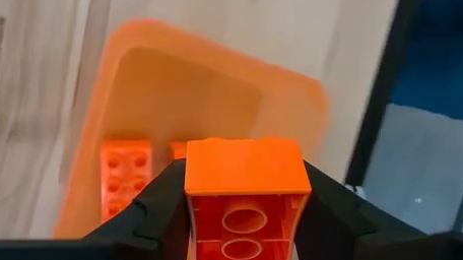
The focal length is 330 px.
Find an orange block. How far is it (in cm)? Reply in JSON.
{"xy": [246, 179], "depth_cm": 8.2}
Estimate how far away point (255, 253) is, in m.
0.095
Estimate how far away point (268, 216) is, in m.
0.089
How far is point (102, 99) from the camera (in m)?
0.222
